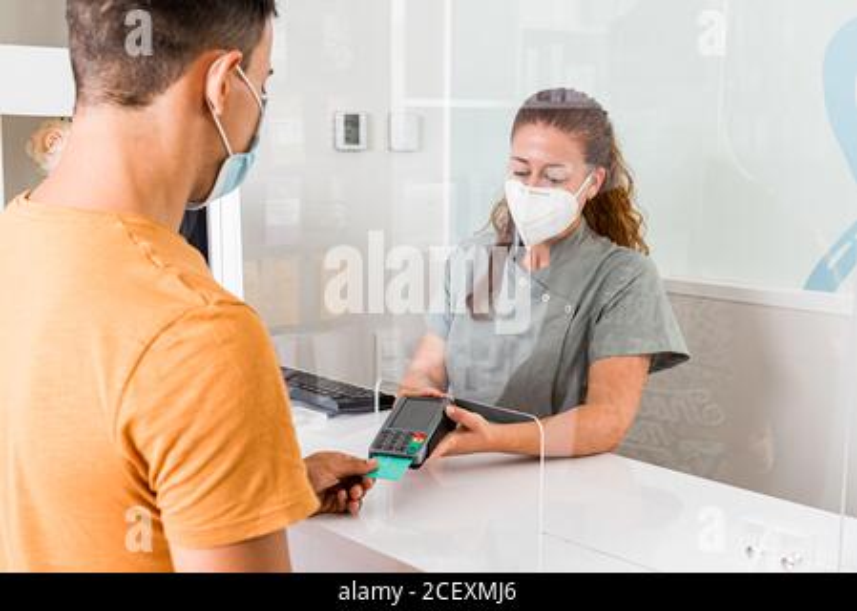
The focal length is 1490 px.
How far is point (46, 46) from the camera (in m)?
2.765
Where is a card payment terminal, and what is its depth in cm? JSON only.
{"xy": [413, 430], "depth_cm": 216.7}
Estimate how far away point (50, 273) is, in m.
1.575
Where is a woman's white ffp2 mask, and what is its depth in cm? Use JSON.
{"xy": [543, 210], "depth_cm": 224.3}
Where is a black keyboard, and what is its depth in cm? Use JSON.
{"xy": [333, 394], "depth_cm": 258.3}
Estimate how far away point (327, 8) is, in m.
2.648
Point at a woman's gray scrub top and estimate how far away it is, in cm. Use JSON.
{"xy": [552, 321], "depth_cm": 226.5}
